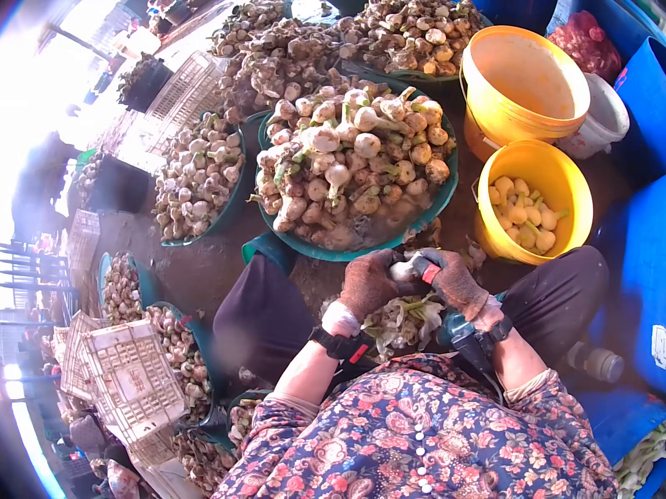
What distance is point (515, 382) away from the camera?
0.266 m

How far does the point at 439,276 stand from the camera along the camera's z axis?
33.8 cm

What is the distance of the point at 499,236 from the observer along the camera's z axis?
1.353ft

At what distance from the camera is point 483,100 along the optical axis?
1.319ft

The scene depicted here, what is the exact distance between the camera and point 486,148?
1.723ft

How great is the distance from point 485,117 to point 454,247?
0.356m

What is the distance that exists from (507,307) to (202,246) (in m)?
1.088

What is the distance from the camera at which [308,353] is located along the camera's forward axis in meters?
0.357

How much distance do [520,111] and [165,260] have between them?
1471mm

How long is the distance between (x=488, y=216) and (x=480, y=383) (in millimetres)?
308

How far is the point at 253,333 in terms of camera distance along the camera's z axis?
18.52 inches

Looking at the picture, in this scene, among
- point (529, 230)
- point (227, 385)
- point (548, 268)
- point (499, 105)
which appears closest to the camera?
point (548, 268)

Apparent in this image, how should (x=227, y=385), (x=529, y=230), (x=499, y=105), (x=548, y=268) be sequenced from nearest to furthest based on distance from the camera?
(x=548, y=268) < (x=499, y=105) < (x=529, y=230) < (x=227, y=385)

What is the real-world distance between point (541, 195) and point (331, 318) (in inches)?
24.05

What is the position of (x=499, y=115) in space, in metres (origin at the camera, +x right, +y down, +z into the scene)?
(0.326, -0.276, 0.386)

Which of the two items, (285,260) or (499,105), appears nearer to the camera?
(499,105)

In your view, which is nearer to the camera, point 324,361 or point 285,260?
point 324,361

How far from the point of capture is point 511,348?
11.00 inches

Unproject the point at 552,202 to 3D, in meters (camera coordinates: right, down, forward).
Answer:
(0.550, -0.125, 0.467)

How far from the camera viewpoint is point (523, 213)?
490mm

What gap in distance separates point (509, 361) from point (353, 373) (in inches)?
10.09

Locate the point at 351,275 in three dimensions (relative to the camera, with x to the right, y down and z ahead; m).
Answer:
(0.028, 0.040, 0.389)

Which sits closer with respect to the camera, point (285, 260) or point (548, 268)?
point (548, 268)
